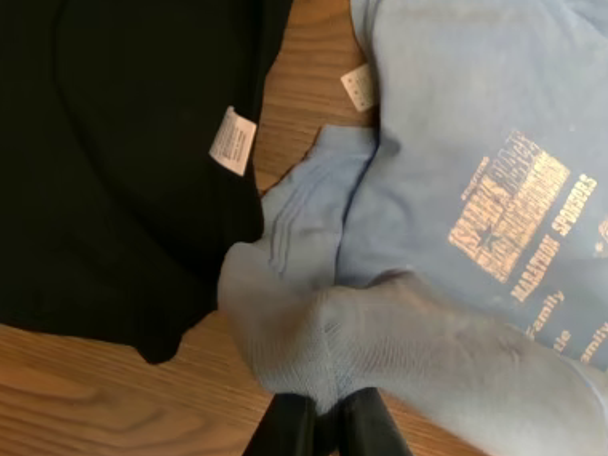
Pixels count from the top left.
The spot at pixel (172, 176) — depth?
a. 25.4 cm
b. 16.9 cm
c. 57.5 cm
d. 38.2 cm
a
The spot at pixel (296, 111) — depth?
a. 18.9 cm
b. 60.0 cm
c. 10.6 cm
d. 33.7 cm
d
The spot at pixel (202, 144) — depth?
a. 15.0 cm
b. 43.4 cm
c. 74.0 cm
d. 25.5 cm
d
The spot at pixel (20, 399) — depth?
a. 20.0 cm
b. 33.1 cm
b
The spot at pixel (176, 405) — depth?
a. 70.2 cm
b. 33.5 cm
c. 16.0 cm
b
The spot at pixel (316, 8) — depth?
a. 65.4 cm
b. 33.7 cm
b
